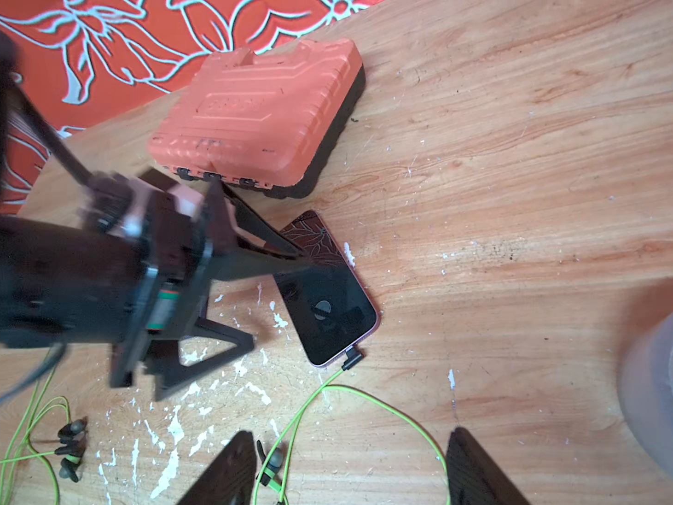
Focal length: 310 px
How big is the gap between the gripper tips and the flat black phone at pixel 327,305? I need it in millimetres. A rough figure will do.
Approx. 190 mm.
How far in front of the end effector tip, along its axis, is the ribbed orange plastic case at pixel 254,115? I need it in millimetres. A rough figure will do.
Approx. 333 mm.
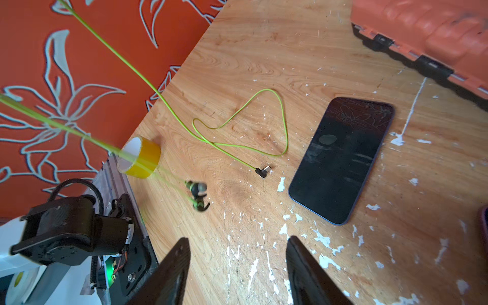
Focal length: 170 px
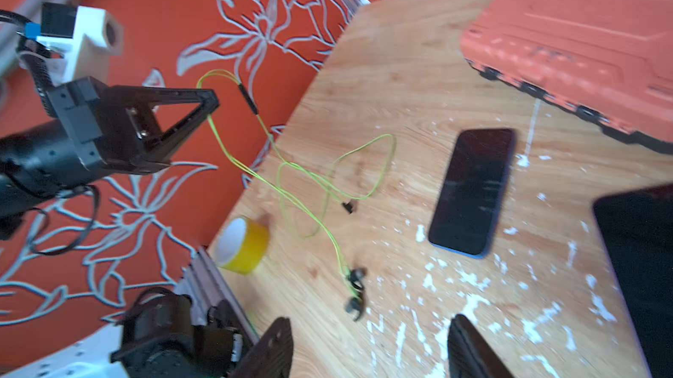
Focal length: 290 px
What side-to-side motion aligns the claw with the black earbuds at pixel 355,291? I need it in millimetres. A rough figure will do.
Left by 23 mm.
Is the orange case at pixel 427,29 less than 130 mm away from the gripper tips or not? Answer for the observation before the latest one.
No.
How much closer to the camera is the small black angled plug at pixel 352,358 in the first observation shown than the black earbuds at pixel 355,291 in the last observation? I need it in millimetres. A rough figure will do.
107 mm.
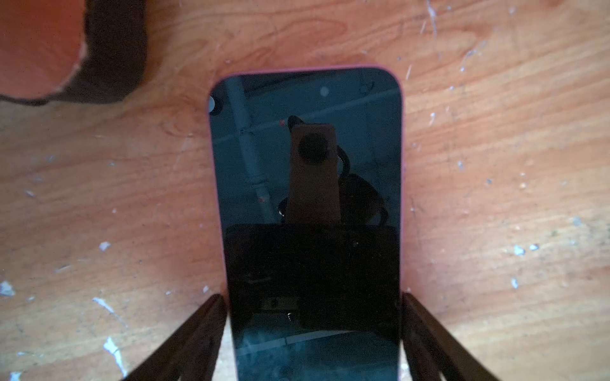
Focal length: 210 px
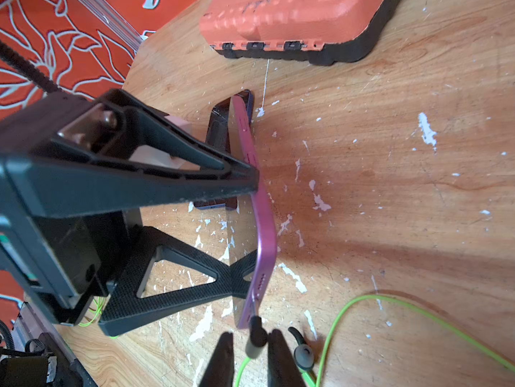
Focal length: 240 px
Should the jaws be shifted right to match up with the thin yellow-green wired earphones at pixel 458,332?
Yes.
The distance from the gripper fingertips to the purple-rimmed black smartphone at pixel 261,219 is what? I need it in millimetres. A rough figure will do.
Approx. 47 mm.
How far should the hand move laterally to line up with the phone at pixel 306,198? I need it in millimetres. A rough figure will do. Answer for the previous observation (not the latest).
Left by 1 mm.
